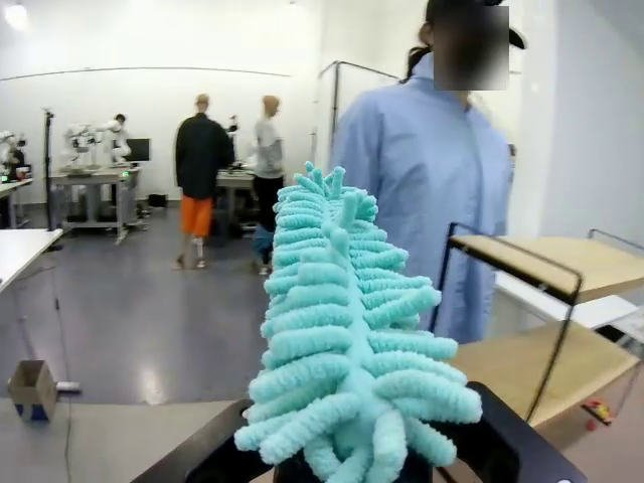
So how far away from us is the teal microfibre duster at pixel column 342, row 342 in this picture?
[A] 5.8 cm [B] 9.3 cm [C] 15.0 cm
[B]
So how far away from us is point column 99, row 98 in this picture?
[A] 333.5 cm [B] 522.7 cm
[B]
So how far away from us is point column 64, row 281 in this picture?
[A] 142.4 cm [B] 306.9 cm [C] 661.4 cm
[B]
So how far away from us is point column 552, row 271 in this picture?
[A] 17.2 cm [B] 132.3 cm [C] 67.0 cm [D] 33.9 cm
[D]
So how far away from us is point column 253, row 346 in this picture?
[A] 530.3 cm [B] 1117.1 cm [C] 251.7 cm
[C]
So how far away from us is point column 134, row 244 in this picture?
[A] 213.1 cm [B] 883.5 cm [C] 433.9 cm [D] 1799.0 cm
[C]
